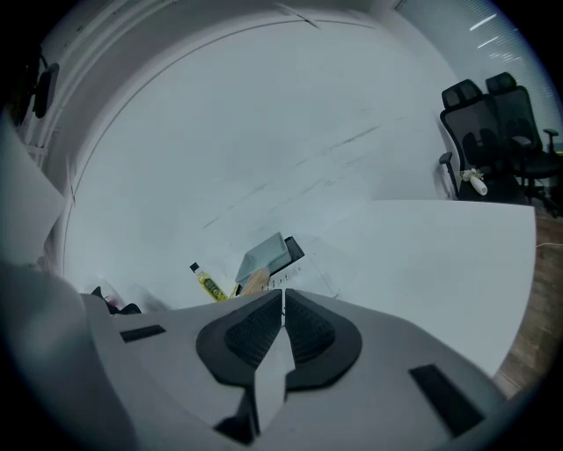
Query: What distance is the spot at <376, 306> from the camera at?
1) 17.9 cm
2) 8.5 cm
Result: 1
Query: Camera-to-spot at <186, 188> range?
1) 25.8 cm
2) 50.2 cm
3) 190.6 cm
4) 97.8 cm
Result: 2
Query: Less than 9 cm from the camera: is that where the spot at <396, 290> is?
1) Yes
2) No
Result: 2
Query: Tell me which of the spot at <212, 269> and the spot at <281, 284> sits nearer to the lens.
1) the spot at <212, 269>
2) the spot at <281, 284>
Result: 2
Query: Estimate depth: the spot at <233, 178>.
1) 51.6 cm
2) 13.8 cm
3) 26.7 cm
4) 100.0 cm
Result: 1
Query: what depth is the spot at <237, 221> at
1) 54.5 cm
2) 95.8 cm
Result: 1
